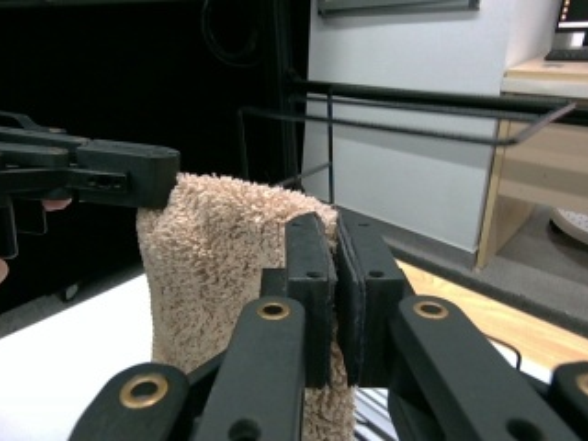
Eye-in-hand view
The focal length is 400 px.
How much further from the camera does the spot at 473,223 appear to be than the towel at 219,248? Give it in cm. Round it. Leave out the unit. 131
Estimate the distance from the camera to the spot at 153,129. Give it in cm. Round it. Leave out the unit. 139
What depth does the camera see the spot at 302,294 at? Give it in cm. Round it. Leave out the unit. 8
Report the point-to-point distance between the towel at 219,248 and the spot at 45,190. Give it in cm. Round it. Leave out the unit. 7
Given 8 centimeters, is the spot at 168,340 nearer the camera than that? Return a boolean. false
